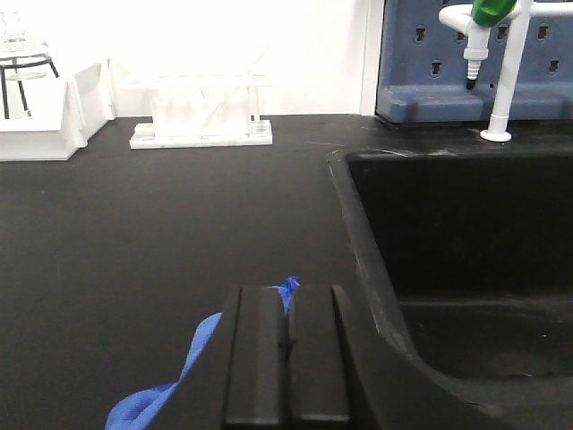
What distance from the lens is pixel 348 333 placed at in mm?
93

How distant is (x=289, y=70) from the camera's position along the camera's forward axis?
0.791 m

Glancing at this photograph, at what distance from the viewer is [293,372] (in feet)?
0.275

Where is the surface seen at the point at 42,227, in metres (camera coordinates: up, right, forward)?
(-0.028, -0.256, 0.469)

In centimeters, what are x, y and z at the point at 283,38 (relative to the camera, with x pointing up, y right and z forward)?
(27.8, -0.6, 76.7)

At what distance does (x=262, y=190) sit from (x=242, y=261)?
0.495 ft

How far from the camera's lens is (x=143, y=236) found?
1.471ft

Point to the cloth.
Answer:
(157, 404)

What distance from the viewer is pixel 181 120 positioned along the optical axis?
0.681 meters

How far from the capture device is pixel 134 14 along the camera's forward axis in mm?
746

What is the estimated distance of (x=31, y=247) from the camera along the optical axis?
43.3 cm

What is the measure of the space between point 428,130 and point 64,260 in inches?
22.08

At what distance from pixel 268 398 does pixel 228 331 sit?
2.1 centimetres

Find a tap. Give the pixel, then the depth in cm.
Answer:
(477, 41), 49.4 cm

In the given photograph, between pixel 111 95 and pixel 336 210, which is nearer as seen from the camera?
pixel 336 210

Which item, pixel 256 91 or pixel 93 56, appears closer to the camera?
pixel 256 91

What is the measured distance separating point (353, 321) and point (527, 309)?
749 millimetres

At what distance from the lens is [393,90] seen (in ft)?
2.482

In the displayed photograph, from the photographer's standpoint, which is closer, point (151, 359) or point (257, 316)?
point (257, 316)
